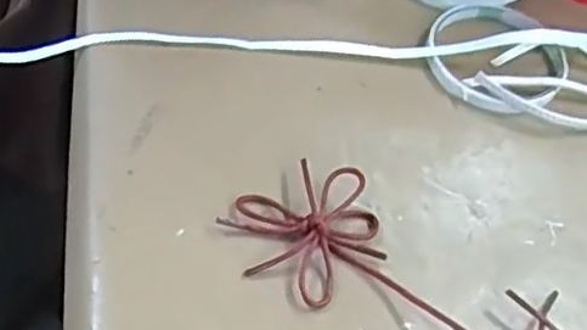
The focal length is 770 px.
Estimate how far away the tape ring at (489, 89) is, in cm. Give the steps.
Opposite edges: (427, 62), (567, 62)
True span ≈ 8.3 cm
Apparent span = 567 - 427 = 140 px
Depth = focal length * true span / apparent span = 770 * 8.3 / 140 = 45.7 cm
